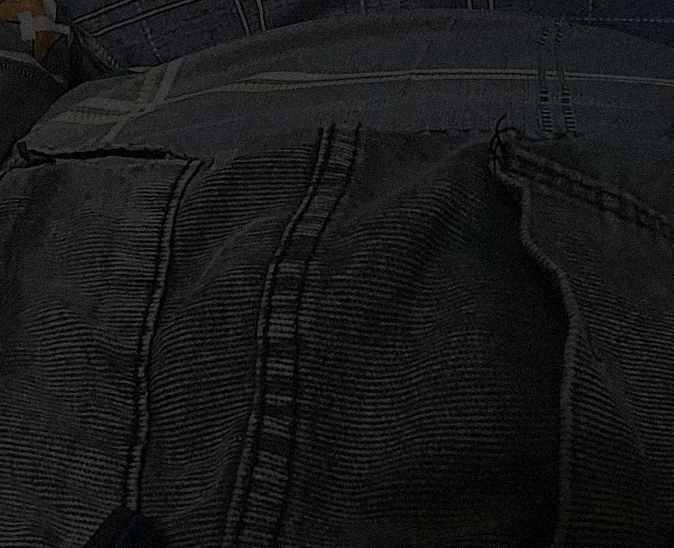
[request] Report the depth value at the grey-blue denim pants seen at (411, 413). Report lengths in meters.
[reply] 0.112
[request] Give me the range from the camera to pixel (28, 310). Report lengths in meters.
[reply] 0.144
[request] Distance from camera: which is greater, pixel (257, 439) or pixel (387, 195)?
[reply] pixel (387, 195)
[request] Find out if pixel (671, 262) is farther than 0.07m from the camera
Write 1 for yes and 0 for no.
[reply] 1
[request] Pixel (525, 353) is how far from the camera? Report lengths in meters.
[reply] 0.119
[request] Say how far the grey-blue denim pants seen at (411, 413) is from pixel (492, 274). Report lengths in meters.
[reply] 0.039
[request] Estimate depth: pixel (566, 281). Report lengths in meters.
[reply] 0.127
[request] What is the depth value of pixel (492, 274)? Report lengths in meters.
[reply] 0.131
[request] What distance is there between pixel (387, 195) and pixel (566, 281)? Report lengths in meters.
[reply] 0.047
